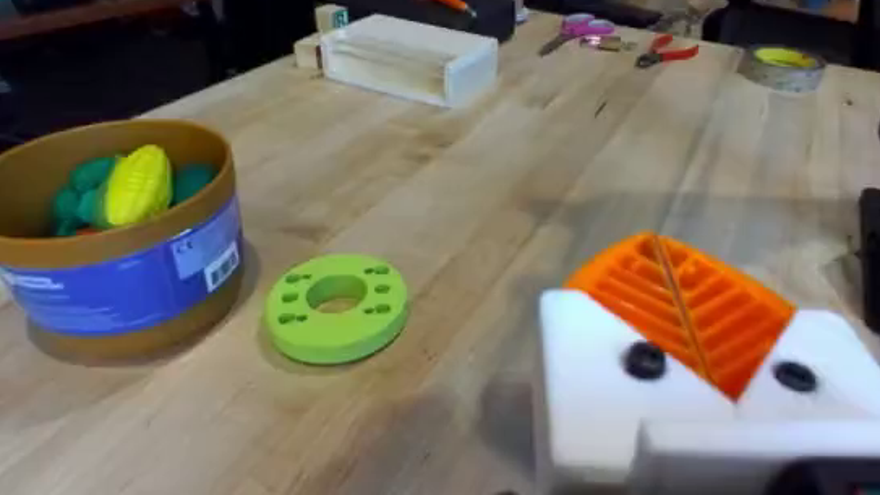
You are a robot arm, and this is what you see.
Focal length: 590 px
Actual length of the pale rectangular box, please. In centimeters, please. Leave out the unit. 21.4
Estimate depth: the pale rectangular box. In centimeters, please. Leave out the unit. 68.1
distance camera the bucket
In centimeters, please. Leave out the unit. 30.1
